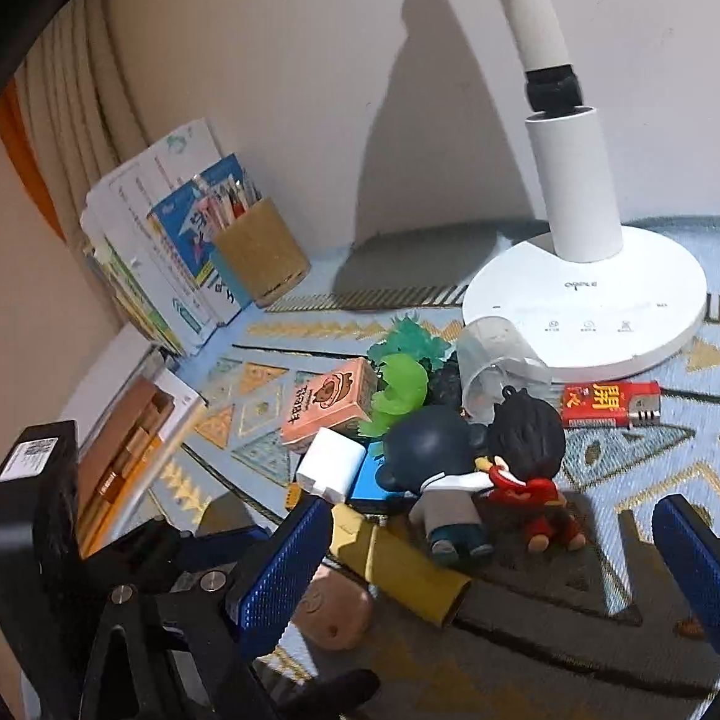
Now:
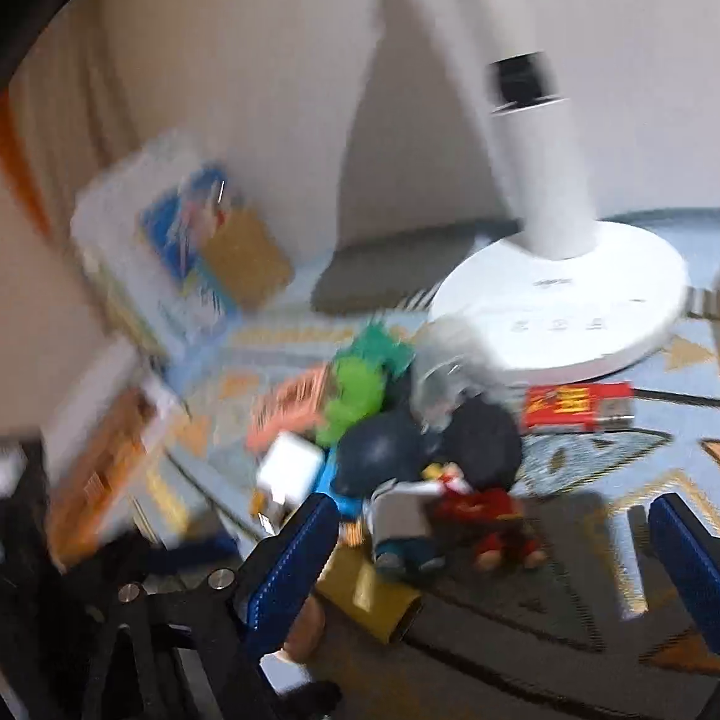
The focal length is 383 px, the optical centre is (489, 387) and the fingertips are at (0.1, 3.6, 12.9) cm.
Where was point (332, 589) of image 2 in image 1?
[381, 577]
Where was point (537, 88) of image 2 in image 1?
[573, 98]
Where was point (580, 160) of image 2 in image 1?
[607, 169]
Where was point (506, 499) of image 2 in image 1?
[550, 487]
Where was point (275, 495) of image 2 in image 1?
[314, 488]
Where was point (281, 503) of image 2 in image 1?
[321, 496]
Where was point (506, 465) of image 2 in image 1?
[548, 456]
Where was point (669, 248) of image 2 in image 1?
[689, 255]
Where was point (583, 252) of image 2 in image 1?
[608, 256]
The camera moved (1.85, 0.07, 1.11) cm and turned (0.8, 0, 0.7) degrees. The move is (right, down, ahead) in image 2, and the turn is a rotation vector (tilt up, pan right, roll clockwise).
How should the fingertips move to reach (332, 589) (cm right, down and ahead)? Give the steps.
Same point in image 1: (381, 577)
Lens distortion: too large to triangulate
Depth ≈ 13.1 cm
Right of the camera ≈ -6.4 cm
Down from the camera ≈ 8.2 cm
Offset = (right, down, depth) − fingertips = (-6.4, 8.2, 13.1) − (0.1, 3.6, 12.9) = (-6.5, 4.6, 0.2) cm
If I closed now, would that point be between the fingertips? no
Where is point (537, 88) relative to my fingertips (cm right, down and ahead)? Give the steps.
Same point in image 1: (573, 98)
Lens distortion: too large to triangulate
Depth ≈ 16.3 cm
Right of the camera ≈ 2.6 cm
Down from the camera ≈ -16.5 cm
Offset = (right, down, depth) − fingertips = (2.6, -16.5, 16.3) − (0.1, 3.6, 12.9) = (2.5, -20.1, 3.4) cm
If I closed now, would that point be between the fingertips? no
